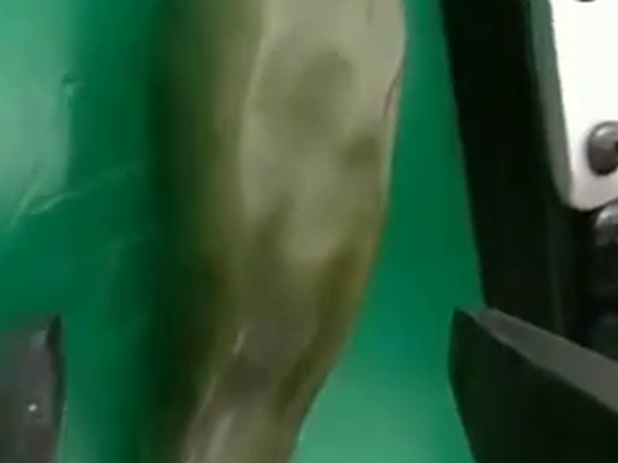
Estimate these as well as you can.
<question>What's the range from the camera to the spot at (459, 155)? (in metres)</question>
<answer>Approximately 0.161 metres.</answer>
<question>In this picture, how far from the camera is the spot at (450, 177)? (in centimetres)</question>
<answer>Its depth is about 16.1 centimetres.</answer>
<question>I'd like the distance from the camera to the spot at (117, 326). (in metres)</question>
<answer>It's roughly 0.126 metres from the lens.</answer>
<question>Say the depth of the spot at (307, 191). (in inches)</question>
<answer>That's 4.1 inches.</answer>
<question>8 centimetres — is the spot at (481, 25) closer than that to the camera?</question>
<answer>No</answer>
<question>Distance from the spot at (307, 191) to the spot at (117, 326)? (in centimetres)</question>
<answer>It comes to 4.2 centimetres.</answer>
